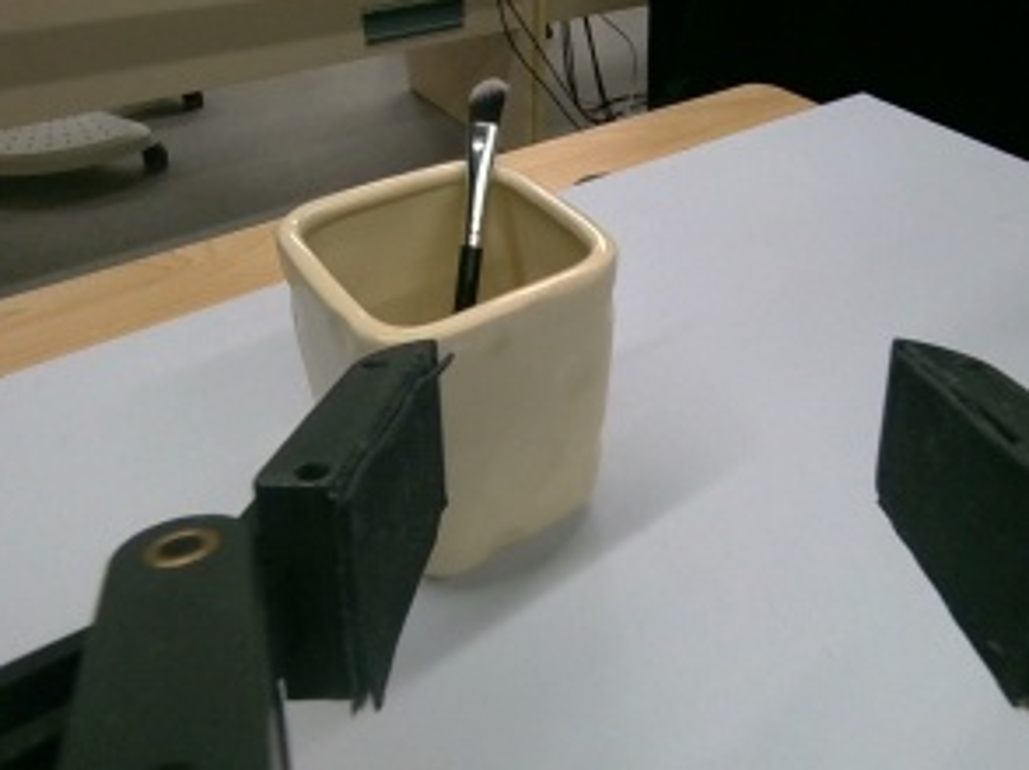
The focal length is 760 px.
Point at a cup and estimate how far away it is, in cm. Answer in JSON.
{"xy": [369, 239], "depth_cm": 24.3}
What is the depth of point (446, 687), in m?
0.225
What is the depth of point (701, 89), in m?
1.482
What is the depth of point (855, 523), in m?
0.278
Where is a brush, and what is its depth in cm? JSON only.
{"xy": [467, 271], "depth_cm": 24.1}
